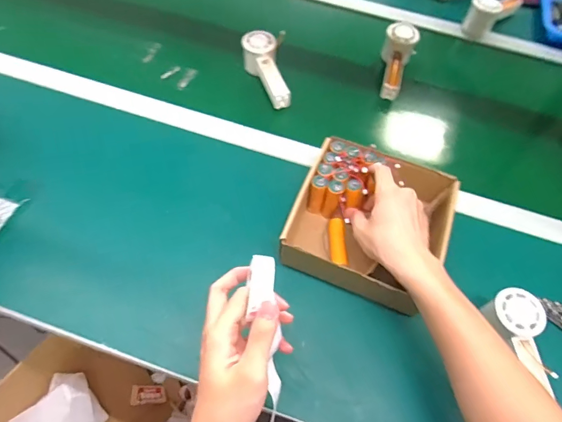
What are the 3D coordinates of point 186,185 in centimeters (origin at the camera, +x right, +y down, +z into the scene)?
(-16.0, -4.3, 67.1)

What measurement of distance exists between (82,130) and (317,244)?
42.5 cm

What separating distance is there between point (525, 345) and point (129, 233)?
58.4 cm

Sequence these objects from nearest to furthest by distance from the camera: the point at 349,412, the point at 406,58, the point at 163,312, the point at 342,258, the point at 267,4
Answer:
the point at 349,412, the point at 342,258, the point at 163,312, the point at 406,58, the point at 267,4

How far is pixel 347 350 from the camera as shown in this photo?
0.50 m

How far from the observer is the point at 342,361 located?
49.3 centimetres

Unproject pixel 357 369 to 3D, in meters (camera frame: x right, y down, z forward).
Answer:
(0.095, 0.196, 0.491)

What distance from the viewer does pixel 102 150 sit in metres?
0.65

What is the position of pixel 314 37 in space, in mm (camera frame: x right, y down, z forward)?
(77, -397, 908)

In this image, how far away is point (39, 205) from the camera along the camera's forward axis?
0.60 m

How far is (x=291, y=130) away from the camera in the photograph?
676mm

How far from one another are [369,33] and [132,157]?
55.1cm

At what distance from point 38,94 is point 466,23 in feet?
2.75

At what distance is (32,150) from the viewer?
62.0 centimetres

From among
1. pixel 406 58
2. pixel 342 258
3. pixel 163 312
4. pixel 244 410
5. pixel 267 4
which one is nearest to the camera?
pixel 244 410

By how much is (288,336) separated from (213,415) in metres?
0.20

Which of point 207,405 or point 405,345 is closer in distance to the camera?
point 207,405

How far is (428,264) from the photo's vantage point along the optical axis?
1.375ft

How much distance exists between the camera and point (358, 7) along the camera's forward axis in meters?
0.83

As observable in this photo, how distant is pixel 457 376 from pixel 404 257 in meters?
0.12

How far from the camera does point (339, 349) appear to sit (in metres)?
0.50

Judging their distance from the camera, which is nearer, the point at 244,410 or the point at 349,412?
the point at 244,410

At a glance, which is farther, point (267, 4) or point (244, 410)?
point (267, 4)
